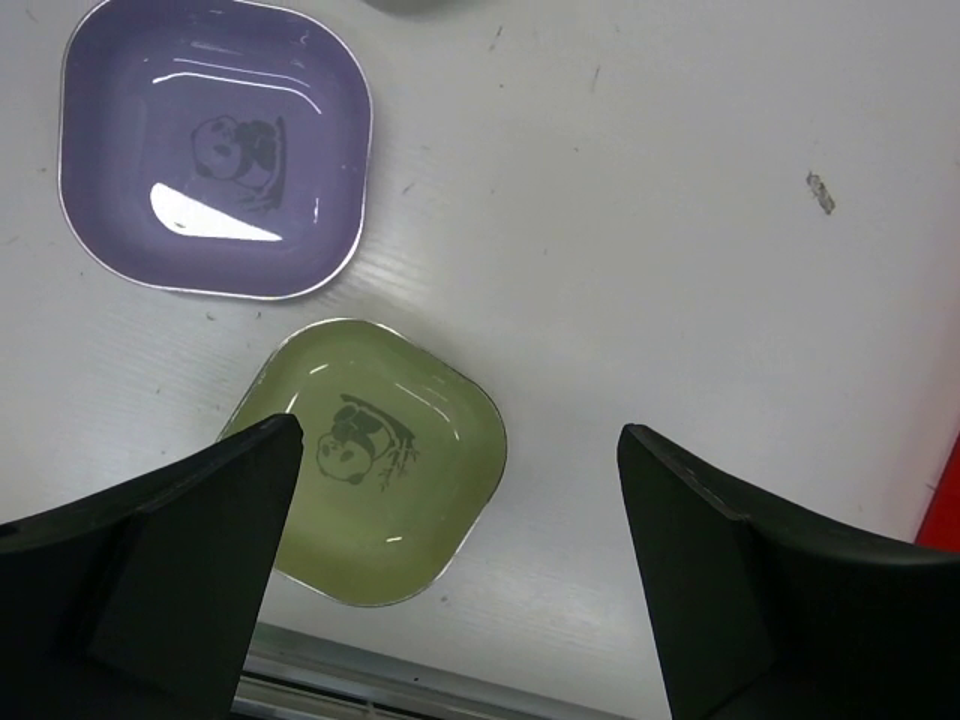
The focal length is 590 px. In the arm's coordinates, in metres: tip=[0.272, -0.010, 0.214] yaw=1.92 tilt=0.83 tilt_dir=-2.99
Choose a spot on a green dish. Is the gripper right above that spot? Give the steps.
Green dish: pixel (383, 467)
Going straight down, the gripper lands at: (397, 369)
Offset right in the image ≈ -0.008 m
Offset up in the image ≈ -0.060 m
Image right, in the arm's axes = (cos(yaw), sin(yaw)) = (cos(1.92), sin(1.92)) = (-0.342, 0.940)
Image up, in the arm's axes = (-sin(yaw), cos(yaw)) = (-0.940, -0.342)
Move = offset right × image right + offset up × image up = -0.008 × (-0.342, 0.940) + (-0.060) × (-0.940, -0.342) = (0.059, 0.013) m
Goal = tip + move = (0.272, -0.010) + (0.059, 0.013) = (0.331, 0.003) m
Length of the move = √(0.059² + 0.013²) = 0.060 m
Lined up (within 0.02 m)? 0.060 ≥ 0.02, so no
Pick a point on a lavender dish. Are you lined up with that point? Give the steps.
Lavender dish: pixel (212, 143)
Going straight down, the gripper lands at: (397, 369)
Offset right in the image ≈ -0.099 m
Offset up in the image ≈ 0.122 m
Image right, in the arm's axes = (cos(yaw), sin(yaw)) = (cos(1.92), sin(1.92)) = (-0.342, 0.940)
Image up, in the arm's axes = (-sin(yaw), cos(yaw)) = (-0.940, -0.342)
Move = offset right × image right + offset up × image up = -0.099 × (-0.342, 0.940) + 0.122 × (-0.940, -0.342) = (-0.081, -0.135) m
Goal = tip + move = (0.272, -0.010) + (-0.081, -0.135) = (0.191, -0.145) m
Length of the move = √((-0.081)² + (-0.135)²) = 0.157 m
Lined up (within 0.02 m)? 0.157 ≥ 0.02, so no
